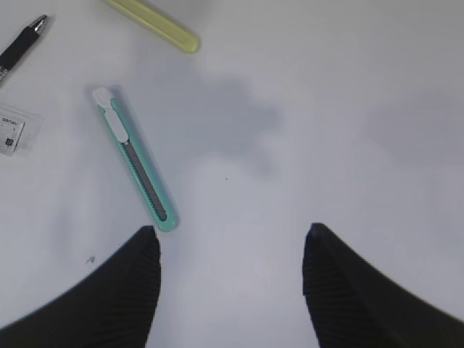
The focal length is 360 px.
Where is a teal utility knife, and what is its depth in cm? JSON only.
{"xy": [119, 125], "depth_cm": 28.7}
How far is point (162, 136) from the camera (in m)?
0.30
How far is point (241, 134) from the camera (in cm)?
30.2
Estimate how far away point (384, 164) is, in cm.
30.6
